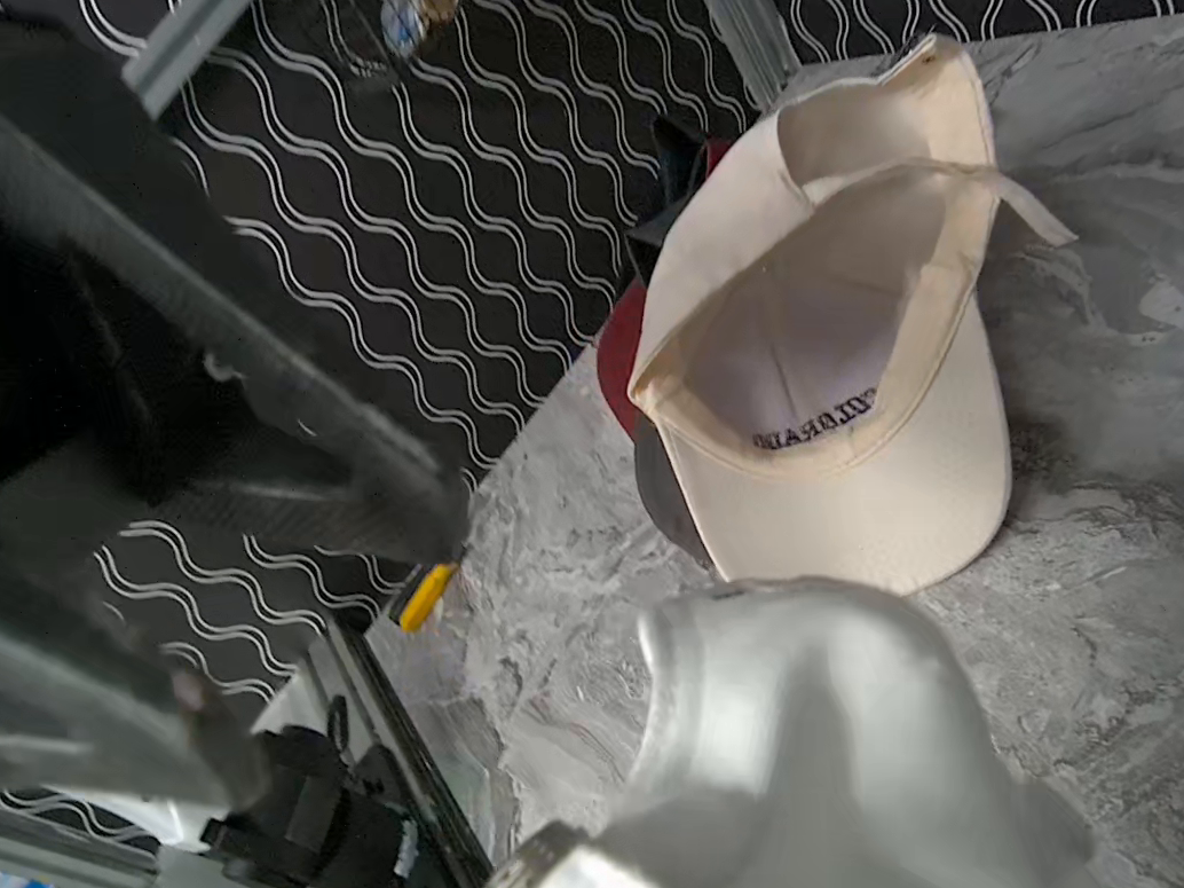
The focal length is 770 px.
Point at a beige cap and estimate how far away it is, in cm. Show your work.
Location: (815, 384)
Edge pixels: (657, 265), (988, 345)
Apparent size = √((988 − 657)² + (345 − 265)²) = 341 px
Actual size ≈ 18.2 cm
Distance from the camera = focal length × actual size / apparent size = 770 × 18.2 / 341 = 41.1 cm
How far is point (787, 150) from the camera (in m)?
0.41
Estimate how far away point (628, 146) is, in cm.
80.8
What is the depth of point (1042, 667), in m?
0.37
